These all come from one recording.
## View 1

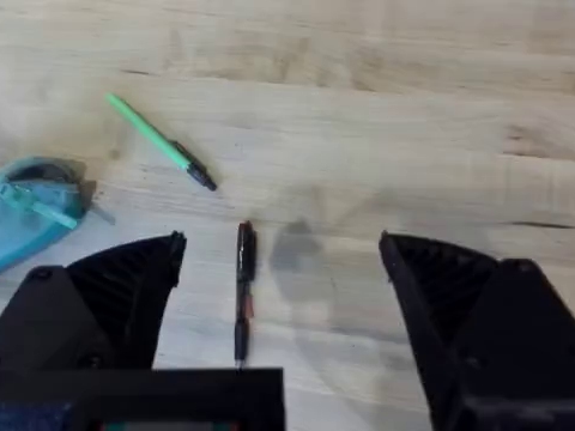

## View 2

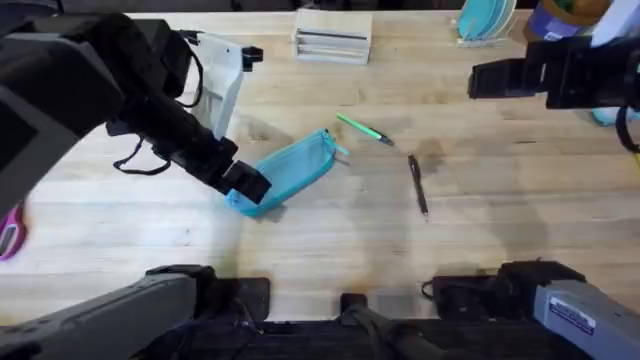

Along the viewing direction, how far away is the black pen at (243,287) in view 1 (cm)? Somewhere near 41.3 cm.
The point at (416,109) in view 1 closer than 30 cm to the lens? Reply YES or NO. NO
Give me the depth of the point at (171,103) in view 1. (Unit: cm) Approximately 43.1 cm.
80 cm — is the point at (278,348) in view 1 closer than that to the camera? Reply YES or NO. YES
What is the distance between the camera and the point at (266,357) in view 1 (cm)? The depth is 41.5 cm.
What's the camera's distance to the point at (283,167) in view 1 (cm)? About 41.5 cm from the camera.
